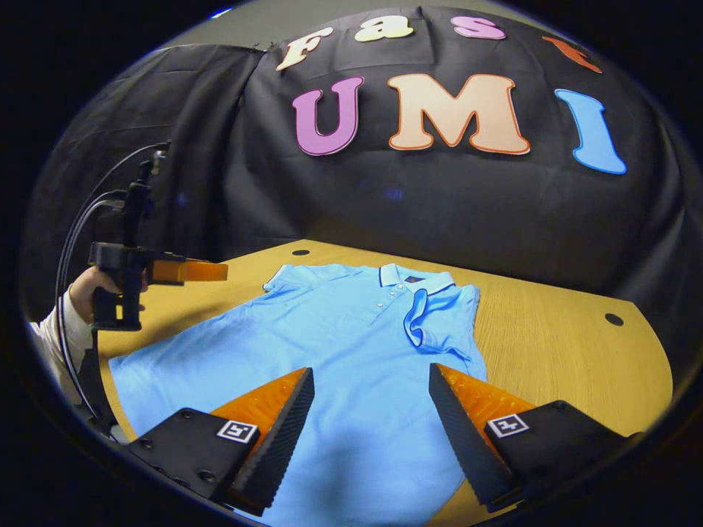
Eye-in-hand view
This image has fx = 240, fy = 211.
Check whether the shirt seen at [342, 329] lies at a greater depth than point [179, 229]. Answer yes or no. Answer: no
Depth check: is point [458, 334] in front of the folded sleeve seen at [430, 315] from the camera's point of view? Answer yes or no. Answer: yes
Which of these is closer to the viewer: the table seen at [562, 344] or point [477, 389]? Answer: point [477, 389]
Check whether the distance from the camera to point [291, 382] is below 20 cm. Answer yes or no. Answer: yes
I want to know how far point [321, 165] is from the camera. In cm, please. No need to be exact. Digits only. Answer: 69
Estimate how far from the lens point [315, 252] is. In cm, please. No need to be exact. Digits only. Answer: 71
